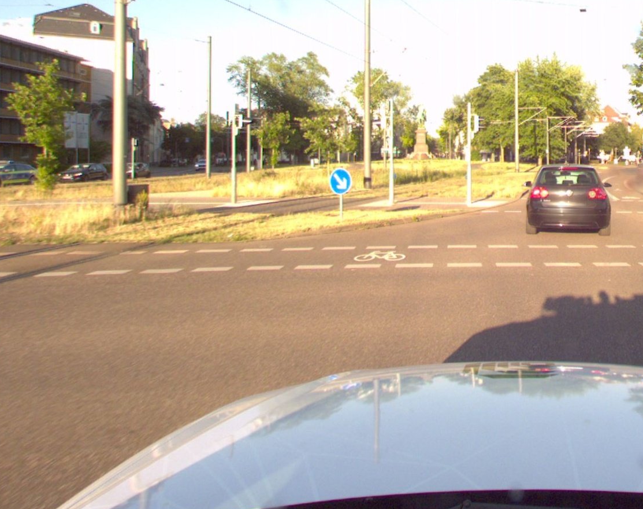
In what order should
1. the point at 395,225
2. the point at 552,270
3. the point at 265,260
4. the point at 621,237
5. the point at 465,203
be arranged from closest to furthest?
1. the point at 552,270
2. the point at 265,260
3. the point at 621,237
4. the point at 395,225
5. the point at 465,203

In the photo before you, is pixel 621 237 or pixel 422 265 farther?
pixel 621 237

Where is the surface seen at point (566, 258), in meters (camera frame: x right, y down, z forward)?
(3.67, 0.16, 8.06)

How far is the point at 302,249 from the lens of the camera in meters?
10.2

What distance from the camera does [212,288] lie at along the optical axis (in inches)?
292

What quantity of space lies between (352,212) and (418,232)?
419 cm

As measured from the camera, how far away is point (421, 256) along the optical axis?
344 inches

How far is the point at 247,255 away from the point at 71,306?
3118 mm

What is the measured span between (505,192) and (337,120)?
13628 millimetres

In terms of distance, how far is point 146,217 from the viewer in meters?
15.6

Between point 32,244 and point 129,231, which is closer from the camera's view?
point 32,244

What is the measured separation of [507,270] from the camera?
7.33m

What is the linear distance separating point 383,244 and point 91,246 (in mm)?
5120

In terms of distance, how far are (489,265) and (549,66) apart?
70666mm

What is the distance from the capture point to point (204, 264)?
9.26m

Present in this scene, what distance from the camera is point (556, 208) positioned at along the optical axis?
389 inches

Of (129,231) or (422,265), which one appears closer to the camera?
(422,265)

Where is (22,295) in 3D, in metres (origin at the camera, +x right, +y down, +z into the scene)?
(-3.16, 0.35, 7.94)

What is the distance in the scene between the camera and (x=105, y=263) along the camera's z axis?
9.86 metres

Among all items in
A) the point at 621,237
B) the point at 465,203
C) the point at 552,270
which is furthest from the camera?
the point at 465,203

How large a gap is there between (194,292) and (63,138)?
76.8 ft

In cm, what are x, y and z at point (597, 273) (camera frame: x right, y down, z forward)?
(350, 34, 676)

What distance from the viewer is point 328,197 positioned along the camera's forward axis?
76.0ft
